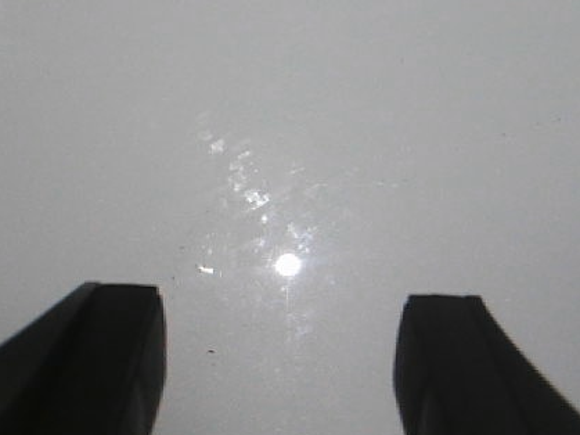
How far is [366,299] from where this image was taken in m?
0.38

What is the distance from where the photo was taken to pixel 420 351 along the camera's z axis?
0.334ft

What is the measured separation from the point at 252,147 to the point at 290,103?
1.83 inches

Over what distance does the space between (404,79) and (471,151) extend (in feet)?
0.25

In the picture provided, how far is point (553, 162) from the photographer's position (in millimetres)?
427

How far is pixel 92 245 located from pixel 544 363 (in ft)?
0.87

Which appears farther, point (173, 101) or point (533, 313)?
point (173, 101)

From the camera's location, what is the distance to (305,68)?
492 millimetres

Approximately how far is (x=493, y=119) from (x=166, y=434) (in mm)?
282

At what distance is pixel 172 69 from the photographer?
50.2cm

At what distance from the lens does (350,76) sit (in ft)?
1.59

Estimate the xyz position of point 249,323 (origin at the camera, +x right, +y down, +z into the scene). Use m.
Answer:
(-0.022, 0.059, 0.381)

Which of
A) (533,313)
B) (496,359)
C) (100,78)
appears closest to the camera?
(496,359)

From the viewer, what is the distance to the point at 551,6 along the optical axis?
509 millimetres

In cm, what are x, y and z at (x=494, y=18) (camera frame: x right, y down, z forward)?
(15.4, -15.0, 50.7)

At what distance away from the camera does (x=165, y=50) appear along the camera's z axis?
516mm

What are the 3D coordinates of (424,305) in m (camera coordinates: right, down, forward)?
(0.022, 0.014, 0.111)

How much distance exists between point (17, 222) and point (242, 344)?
0.565 feet

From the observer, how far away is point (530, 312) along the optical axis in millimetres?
373

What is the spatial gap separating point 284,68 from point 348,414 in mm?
256

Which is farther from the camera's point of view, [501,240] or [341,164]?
[341,164]

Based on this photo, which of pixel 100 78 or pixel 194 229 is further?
pixel 100 78

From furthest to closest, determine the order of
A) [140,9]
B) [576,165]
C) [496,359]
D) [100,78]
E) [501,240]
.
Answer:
1. [140,9]
2. [100,78]
3. [576,165]
4. [501,240]
5. [496,359]
